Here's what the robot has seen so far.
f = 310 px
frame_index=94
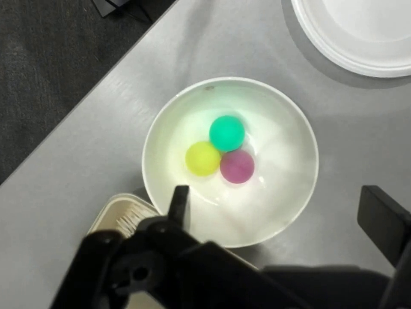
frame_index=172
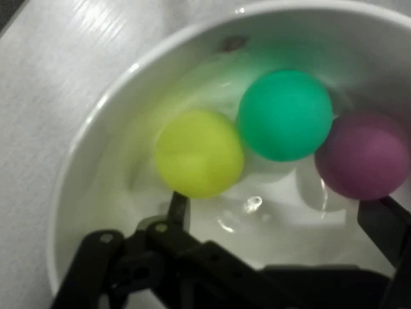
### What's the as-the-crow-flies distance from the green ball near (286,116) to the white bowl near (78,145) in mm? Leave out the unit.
78

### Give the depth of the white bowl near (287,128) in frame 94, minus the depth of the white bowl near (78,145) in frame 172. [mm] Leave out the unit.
223

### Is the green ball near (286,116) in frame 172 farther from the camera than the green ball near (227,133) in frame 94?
No

